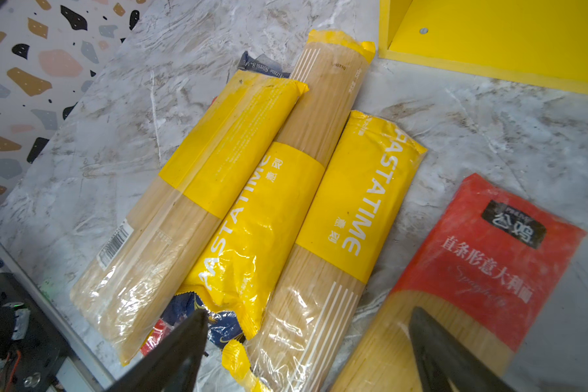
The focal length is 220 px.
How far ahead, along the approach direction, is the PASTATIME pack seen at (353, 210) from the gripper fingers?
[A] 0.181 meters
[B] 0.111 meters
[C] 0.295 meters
[B] 0.111 meters
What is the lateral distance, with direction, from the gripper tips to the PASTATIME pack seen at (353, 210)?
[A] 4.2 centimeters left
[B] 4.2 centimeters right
[B] 4.2 centimeters right
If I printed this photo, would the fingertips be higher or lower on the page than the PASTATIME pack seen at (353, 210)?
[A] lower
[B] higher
[A] lower
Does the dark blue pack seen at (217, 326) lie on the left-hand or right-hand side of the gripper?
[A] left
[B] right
[A] left
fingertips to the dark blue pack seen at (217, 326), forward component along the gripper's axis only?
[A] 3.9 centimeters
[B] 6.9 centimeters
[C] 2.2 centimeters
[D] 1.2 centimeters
[B] 6.9 centimeters
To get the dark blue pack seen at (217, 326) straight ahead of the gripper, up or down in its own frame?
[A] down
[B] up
[A] down
